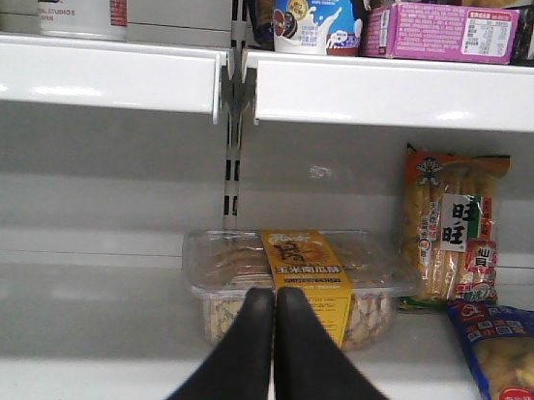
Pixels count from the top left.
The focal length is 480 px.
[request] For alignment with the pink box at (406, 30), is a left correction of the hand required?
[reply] no
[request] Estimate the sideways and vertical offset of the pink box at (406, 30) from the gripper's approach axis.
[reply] To line the gripper up with the pink box at (406, 30) in its own frame, it should move 8.6 cm right and 6.5 cm up.
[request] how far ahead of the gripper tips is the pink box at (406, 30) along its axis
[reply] The along-axis distance from the fingertips to the pink box at (406, 30) works out to 23.2 cm.
